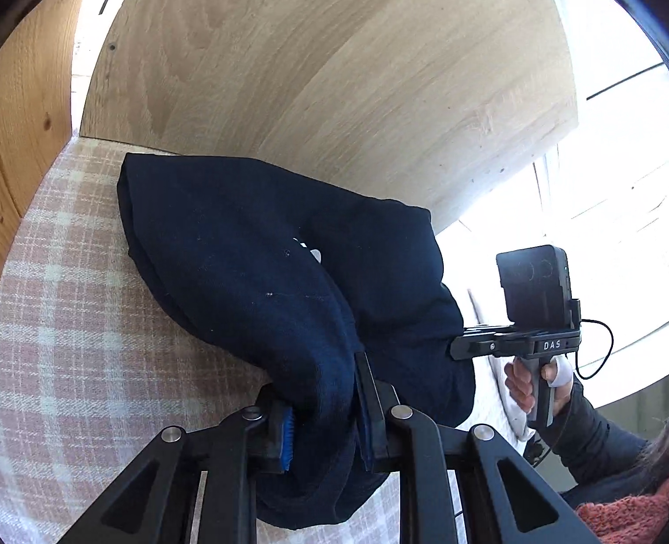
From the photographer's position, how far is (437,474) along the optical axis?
0.05m

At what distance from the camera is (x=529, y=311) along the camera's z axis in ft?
0.81

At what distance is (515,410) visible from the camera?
1.775 ft

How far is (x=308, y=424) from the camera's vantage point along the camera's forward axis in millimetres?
104

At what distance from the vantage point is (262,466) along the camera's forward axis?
67mm

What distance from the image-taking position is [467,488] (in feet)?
0.18

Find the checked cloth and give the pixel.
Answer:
(89, 334)

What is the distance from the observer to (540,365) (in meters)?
0.22
